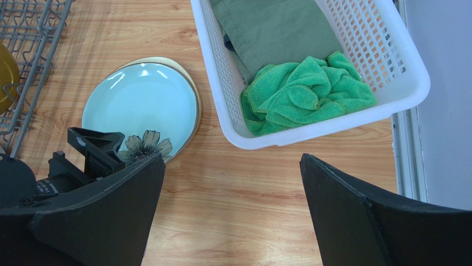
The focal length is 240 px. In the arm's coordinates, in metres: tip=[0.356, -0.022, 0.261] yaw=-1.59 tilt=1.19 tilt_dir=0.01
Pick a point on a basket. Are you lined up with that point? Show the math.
Basket: pixel (332, 126)
Spot straight below the gripper: (246, 188)
Error right in the picture ~ 0.109 m
Error up in the picture ~ 0.063 m
Picture right, in the arm's axes = (cos(yaw), sin(yaw)) = (cos(-1.59), sin(-1.59)) = (-0.019, -1.000)
Picture up, in the arm's axes = (-sin(yaw), cos(yaw)) = (1.000, -0.019)
Move = error right * picture right + error up * picture up = 0.109 * (-0.019, -1.000) + 0.063 * (1.000, -0.019) = (0.061, -0.110) m
Target = tip + move = (0.356, -0.022) + (0.061, -0.110) = (0.417, -0.132) m
Distance to move = sqrt(0.061**2 + (-0.110)**2) = 0.126 m
Lined up (within 0.02 m)? 0.126 >= 0.02, so no
